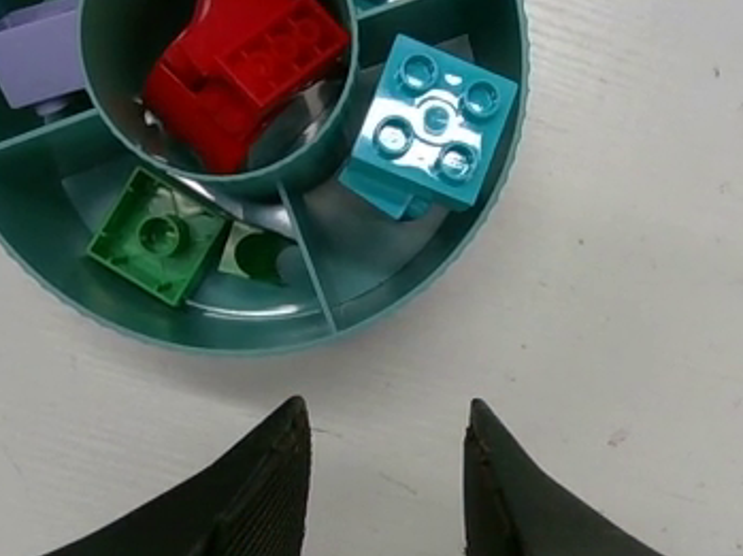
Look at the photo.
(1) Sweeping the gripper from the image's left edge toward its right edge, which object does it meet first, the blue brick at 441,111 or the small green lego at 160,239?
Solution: the small green lego
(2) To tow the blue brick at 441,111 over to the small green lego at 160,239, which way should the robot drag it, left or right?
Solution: left
